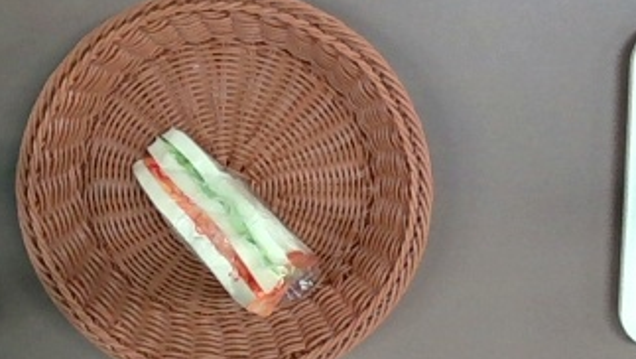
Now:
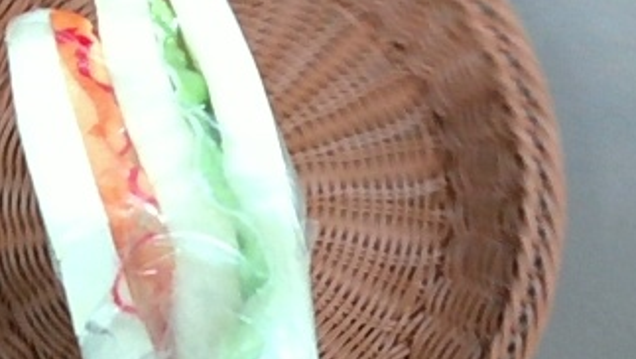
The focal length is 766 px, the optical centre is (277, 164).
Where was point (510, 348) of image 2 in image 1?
[405, 265]
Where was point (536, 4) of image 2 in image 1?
[419, 64]
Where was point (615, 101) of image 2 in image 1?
[465, 119]
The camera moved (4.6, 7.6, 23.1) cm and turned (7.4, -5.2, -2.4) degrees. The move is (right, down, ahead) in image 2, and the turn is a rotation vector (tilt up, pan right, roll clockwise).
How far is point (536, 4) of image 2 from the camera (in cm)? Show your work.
Same point in image 1: (419, 64)
Lens distortion: small
With the camera's turn undone = (419, 64) rotated by (-7.4, 5.2, 2.4) degrees = (493, 170)
Disparity in y = 170 - 4 = 166 px
Pixels from centre = 170 - 164 = 6 px
Depth = (focal length * move down - pixels from centre * move ahead) / disparity = (766 * 7.6 - 6 * 23.1) / 166 = (5821.6 - 138.6) / 166 = 5683 / 166 = 34.2 cm
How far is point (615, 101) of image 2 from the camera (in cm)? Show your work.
Same point in image 1: (465, 119)
Lens distortion: small
With the camera's turn undone = (465, 119) rotated by (-7.4, 5.2, 2.4) degrees = (541, 228)
Disparity in y = 228 - 101 = 127 px
Pixels from centre = 228 - 164 = 64 px
Depth = (focal length * move down - pixels from centre * move ahead) / disparity = (766 * 7.6 - 64 * 23.1) / 127 = (5821.6 - 1478.4) / 127 = 4343.2 / 127 = 34.2 cm
